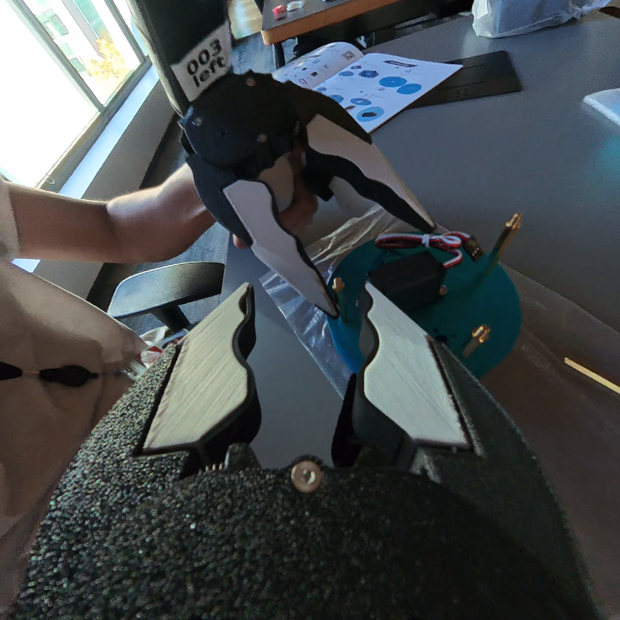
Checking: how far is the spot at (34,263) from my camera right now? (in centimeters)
~120.5 cm

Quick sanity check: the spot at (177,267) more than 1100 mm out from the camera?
No

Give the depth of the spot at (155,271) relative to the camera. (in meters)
~0.506 m

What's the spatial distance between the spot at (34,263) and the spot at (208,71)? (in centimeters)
~161.3 cm

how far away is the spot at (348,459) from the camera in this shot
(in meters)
~0.171 m

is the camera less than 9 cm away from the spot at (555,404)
No

